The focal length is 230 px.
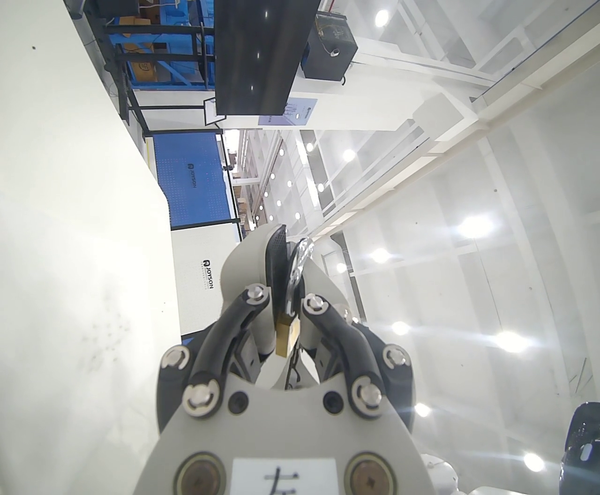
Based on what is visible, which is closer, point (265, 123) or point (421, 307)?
point (265, 123)

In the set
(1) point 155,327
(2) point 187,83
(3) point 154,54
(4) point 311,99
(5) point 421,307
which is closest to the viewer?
(1) point 155,327

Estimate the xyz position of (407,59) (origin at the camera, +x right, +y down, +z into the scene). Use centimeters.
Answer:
(180.9, -293.9, 331.4)

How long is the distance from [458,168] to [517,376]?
3.735 m

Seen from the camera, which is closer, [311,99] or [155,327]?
[155,327]

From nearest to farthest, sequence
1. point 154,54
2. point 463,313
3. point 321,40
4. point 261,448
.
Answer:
point 261,448
point 154,54
point 321,40
point 463,313

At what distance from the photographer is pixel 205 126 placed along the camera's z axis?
10.553ft

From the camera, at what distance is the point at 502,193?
358.4 centimetres

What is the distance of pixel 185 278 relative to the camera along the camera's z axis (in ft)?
9.362

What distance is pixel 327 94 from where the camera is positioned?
3062 millimetres

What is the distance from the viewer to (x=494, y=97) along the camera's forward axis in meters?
3.130

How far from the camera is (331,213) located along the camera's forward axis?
5903mm

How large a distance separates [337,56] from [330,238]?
14.759 ft

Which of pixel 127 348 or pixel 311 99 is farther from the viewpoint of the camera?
pixel 311 99

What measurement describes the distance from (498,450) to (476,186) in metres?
4.748

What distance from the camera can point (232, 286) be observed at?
10.9cm

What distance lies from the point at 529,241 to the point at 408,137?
8.939ft

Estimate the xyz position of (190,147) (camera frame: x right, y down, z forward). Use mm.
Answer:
(-1469, -1448, 3189)

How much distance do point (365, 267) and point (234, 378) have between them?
598.2cm

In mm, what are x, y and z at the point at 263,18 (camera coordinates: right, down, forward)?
(-217, -1778, 1630)

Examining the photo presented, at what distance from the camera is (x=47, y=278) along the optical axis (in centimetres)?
15.6

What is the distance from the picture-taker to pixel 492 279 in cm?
367.5

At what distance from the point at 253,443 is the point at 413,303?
17.543 ft
